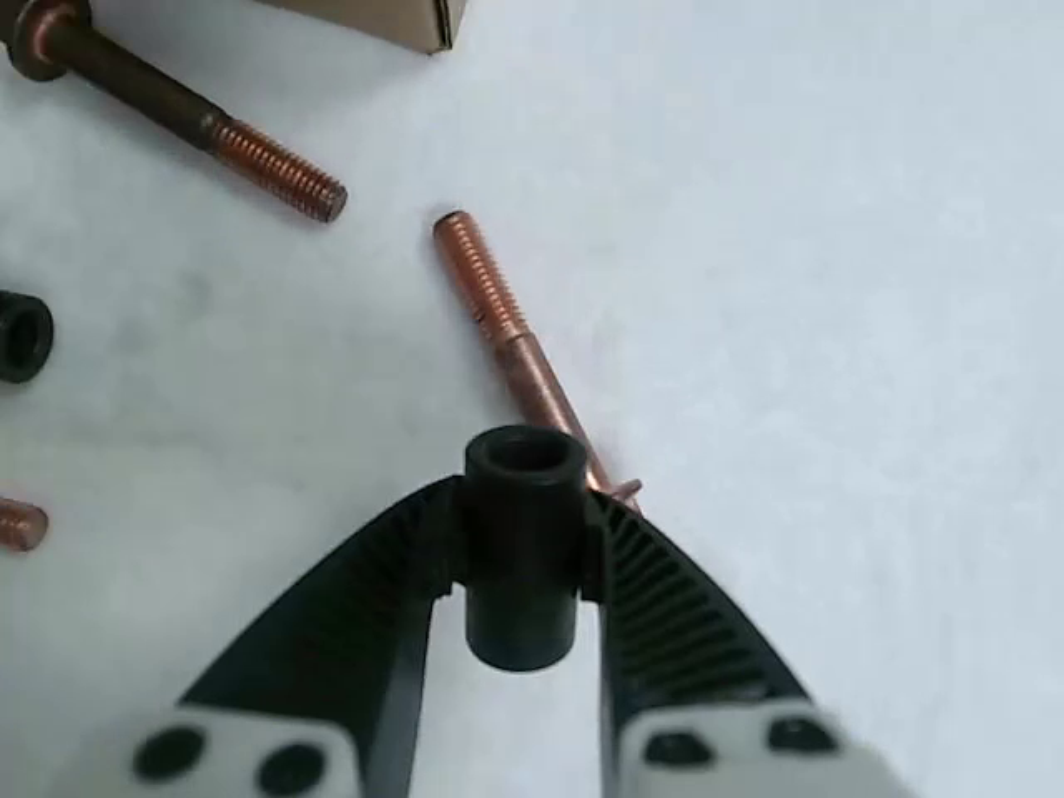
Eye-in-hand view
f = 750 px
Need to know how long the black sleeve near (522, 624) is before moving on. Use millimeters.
Measured along its longest side, the black sleeve near (522, 624) is about 42 millimeters.
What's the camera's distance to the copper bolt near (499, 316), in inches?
The copper bolt near (499, 316) is at a depth of 6.1 inches.
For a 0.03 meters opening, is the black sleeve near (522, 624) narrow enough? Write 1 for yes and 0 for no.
1
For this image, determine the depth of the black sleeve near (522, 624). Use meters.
The camera sees the black sleeve near (522, 624) at a depth of 0.125 meters.
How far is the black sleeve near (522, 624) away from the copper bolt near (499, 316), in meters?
Taking depth into account, the black sleeve near (522, 624) and the copper bolt near (499, 316) are 0.062 meters apart.
